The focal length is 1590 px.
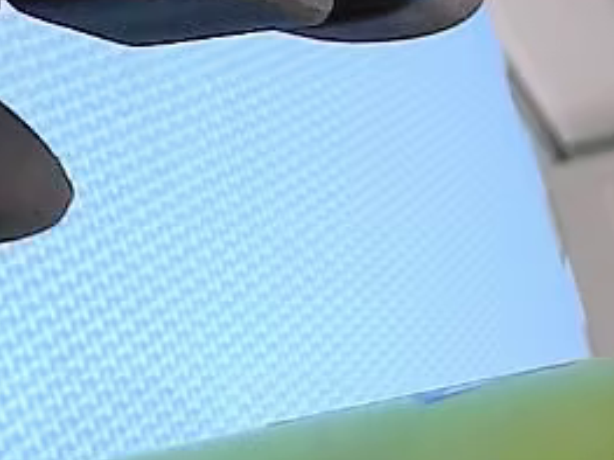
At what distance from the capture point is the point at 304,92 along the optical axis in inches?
17.78

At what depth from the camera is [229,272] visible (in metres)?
0.378

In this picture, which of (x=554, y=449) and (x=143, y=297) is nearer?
(x=554, y=449)

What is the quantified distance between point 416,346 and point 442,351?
2.3 centimetres

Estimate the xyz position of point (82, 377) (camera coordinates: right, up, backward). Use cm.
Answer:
(-4.4, -2.9, -31.0)

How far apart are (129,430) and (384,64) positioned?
22.7cm

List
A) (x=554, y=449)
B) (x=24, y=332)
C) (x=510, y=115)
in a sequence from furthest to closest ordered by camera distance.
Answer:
(x=510, y=115) > (x=24, y=332) > (x=554, y=449)

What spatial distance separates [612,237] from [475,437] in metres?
2.344

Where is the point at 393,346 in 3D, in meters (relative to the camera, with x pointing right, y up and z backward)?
(0.025, -0.034, -0.460)

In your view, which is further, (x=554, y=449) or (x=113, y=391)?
(x=113, y=391)

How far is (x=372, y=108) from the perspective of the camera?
0.497 meters

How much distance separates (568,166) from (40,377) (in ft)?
7.392

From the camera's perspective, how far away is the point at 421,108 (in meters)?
0.539

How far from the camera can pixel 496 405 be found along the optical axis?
0.203 metres

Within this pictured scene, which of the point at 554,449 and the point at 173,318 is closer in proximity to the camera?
the point at 554,449

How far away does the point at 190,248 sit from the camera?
36.3 cm

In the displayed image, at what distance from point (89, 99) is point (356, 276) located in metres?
0.133

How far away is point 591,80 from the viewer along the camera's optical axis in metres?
2.471

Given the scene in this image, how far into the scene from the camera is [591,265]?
8.238 ft

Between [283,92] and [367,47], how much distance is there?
0.079 metres

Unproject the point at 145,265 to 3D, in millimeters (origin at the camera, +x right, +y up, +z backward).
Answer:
(-35, -8, -343)

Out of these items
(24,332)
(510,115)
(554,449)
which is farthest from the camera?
(510,115)

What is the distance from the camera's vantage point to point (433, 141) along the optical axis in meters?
0.541
